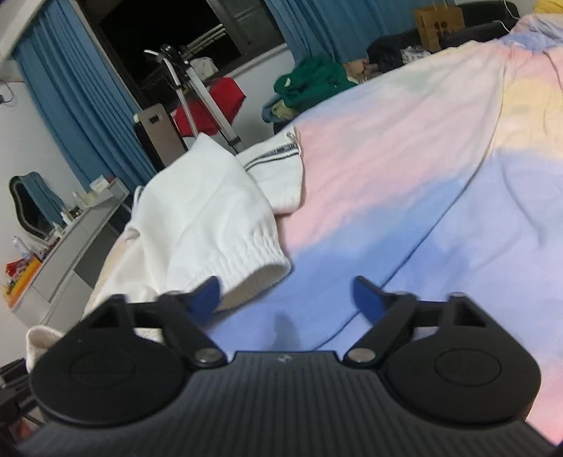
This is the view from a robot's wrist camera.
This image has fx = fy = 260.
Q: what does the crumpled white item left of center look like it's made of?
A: It looks like soft fabric.
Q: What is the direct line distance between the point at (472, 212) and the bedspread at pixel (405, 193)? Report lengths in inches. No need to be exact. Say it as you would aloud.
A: Three inches.
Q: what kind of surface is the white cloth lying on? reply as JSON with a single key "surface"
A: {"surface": "bed with a pastel tie-dye style cover"}
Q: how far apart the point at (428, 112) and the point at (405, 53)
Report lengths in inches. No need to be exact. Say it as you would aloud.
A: Forty-four inches.
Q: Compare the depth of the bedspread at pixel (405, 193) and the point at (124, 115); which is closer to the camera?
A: The bedspread at pixel (405, 193).
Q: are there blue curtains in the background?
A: Yes, blue curtains hang along the back of the room.
